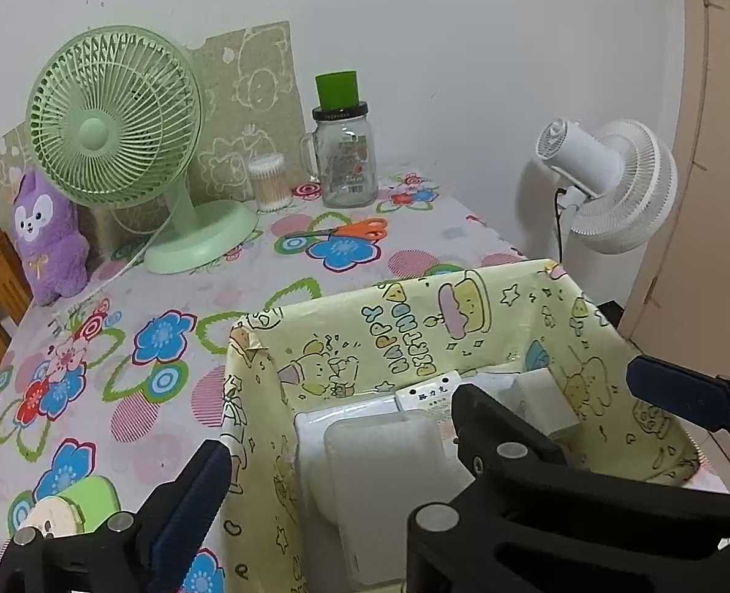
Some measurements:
Question: quick q: the point at (510, 212) under 200 cm from the cam? Return JSON.
Answer: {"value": true}

Question: From where this photo was taken, how far away is the point at (392, 528), in centimeters? Return JSON.
Answer: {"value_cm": 14.1}

Question: how far away is the point at (392, 528) from the point at (264, 489)
Report lengths in centimeters. Return JSON.
Answer: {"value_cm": 5.9}

Question: Give the 3D distance separating the point at (141, 567) and the point at (414, 402). Report lengths in centimeters. Return JSON.
Answer: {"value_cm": 18.9}

Question: What's the z-distance of the point at (414, 402) from the camera, in centimeters? Return JSON.
Answer: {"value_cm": 22.7}

